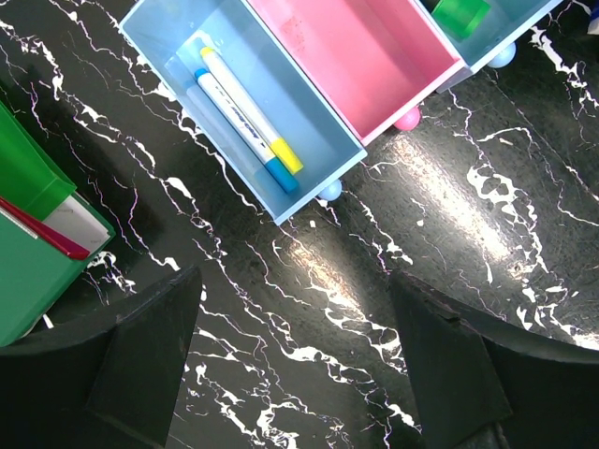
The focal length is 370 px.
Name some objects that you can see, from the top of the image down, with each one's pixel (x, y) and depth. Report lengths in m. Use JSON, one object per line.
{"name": "blue plastic drawer organizer", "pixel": [170, 35], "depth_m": 0.278}
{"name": "blue plastic drawer organizer", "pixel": [492, 44], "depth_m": 0.250}
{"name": "yellow marker", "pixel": [211, 59], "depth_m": 0.287}
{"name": "pink plastic drawer", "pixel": [373, 61], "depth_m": 0.285}
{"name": "blue marker", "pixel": [205, 79], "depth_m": 0.290}
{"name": "red pen", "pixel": [68, 248], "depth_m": 0.268}

